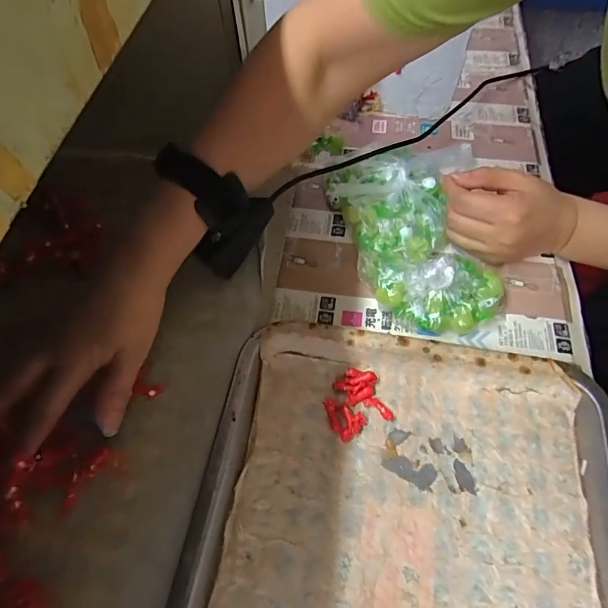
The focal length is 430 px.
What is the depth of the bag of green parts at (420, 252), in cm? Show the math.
Endpoints: (393, 152), (437, 335)
Physical size ≈ 16.5 cm
Size in pixels = sqrt((437 - 393)^2 + (335 - 152)^2) = 188 px
Distance = focal length * physical size / size in pixels = 430 * 16.5 / 188 = 37.7 cm
